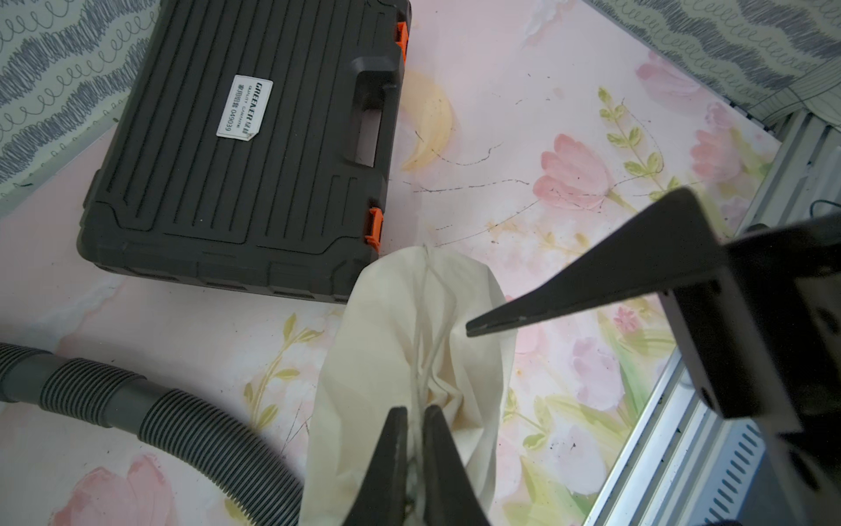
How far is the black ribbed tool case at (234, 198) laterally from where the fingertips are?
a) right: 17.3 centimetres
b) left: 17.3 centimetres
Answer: b) left: 17.3 centimetres
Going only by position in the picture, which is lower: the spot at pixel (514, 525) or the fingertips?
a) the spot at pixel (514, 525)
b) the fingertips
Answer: a) the spot at pixel (514, 525)
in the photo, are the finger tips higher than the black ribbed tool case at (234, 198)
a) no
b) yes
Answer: a) no
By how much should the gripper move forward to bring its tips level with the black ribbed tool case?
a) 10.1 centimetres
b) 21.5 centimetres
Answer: b) 21.5 centimetres
